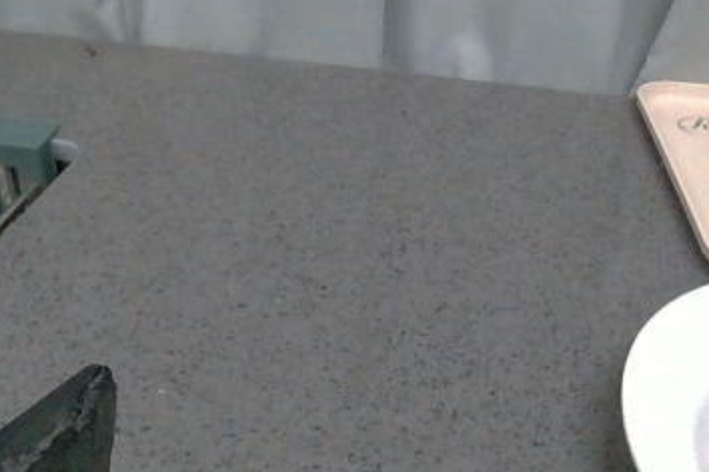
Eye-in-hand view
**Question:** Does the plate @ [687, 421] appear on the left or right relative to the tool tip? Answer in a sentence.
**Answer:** With the gripper as reference, the plate @ [687, 421] sits to the right.

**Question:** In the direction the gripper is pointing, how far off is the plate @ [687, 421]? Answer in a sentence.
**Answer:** Only counting the approach direction, the plate @ [687, 421] is forward of the fingertip plane by 6.6 in.

